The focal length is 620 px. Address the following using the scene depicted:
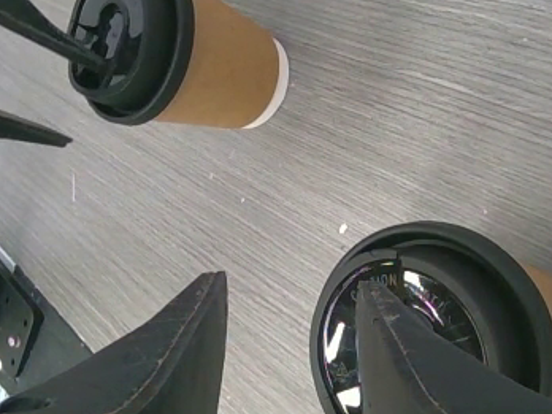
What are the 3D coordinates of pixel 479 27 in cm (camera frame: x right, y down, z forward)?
(10.0, -8.8, 30.1)

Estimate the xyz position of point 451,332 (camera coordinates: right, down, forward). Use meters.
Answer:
(0.052, 0.037, 0.182)

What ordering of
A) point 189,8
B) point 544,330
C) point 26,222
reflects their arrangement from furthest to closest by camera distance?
point 26,222 → point 189,8 → point 544,330

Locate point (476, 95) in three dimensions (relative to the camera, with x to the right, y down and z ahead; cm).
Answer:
(9.8, -5.4, 29.9)

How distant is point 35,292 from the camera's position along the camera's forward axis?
0.56 meters

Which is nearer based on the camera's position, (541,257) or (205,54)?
(541,257)

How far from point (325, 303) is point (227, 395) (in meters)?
0.20

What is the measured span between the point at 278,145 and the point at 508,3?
153 millimetres

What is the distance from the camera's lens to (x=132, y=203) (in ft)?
1.56

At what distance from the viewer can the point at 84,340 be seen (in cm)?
50.1

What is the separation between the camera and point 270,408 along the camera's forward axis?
1.204 ft

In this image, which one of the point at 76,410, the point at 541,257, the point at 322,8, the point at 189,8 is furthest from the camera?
the point at 322,8

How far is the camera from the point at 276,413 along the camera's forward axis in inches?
14.29

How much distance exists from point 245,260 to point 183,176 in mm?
85

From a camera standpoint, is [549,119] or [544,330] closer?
[544,330]

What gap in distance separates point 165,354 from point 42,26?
0.23m

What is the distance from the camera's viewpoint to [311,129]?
14.41 inches

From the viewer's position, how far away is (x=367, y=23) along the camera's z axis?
13.62 inches

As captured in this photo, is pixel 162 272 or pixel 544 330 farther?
pixel 162 272

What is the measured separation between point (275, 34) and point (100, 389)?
0.34 m

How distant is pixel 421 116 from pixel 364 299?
0.690 feet

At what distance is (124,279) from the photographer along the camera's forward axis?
18.61 inches

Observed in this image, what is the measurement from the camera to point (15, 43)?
0.63 metres
